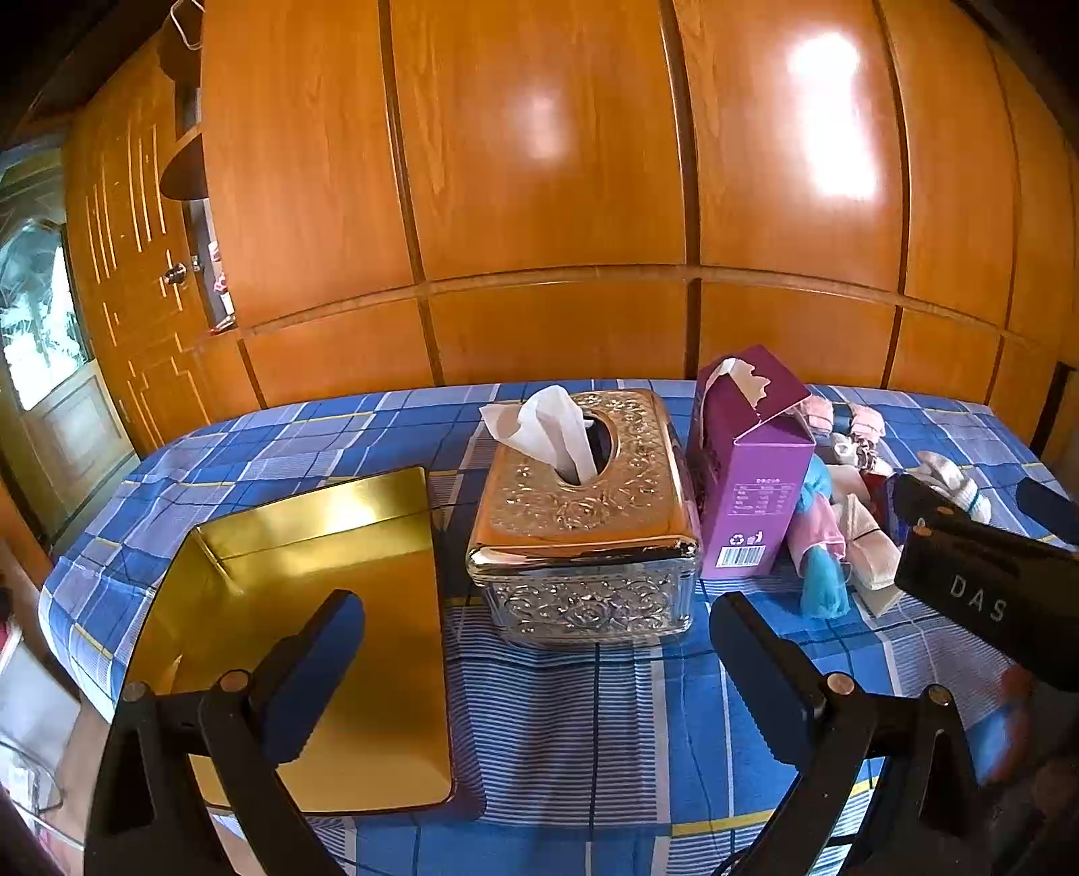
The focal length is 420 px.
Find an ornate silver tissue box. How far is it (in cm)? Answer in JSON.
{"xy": [601, 560], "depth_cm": 18.9}
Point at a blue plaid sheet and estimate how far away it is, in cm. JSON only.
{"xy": [627, 761], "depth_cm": 17.9}
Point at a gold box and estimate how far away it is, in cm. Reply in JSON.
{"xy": [249, 576], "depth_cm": 32.9}
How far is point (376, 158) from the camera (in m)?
0.43
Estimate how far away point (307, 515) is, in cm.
35.1
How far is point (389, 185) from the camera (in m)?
0.45
